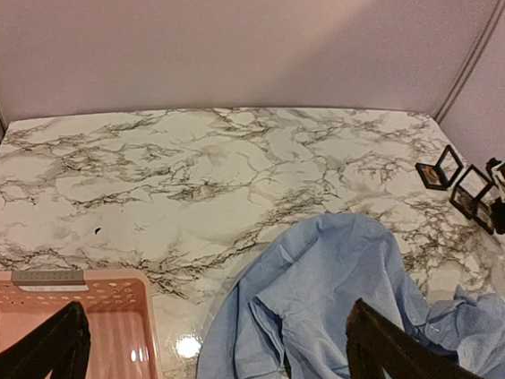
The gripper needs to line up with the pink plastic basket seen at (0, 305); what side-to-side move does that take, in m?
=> Left: 0.26 m.
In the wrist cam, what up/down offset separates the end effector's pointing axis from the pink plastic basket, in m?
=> Down: 0.18 m.
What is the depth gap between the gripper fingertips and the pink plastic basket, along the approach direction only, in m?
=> 0.12 m.
